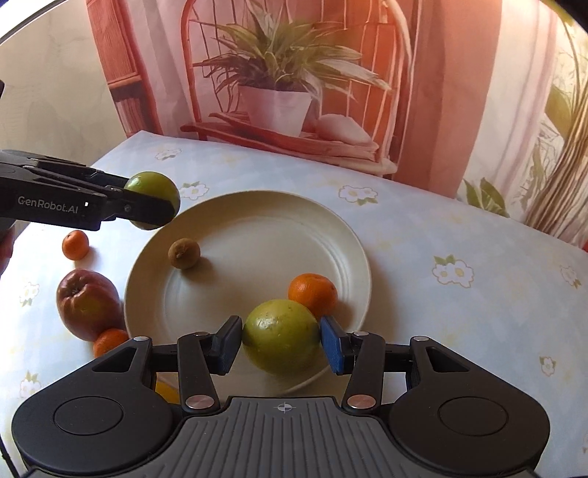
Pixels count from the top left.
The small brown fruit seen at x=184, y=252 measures 2.9cm across.
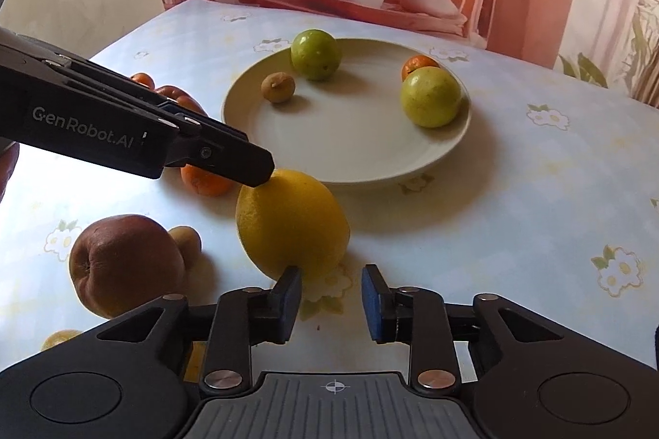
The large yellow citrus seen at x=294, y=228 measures 4.6cm across.
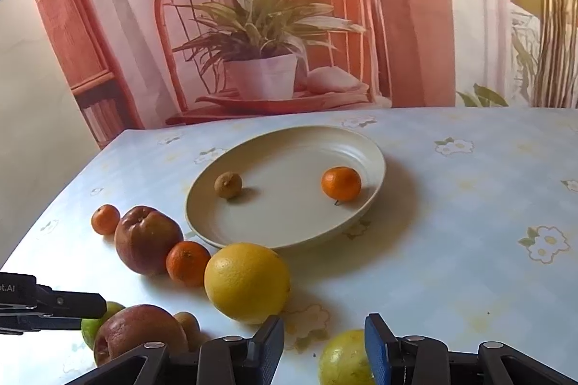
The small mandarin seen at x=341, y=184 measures 3.6cm across.
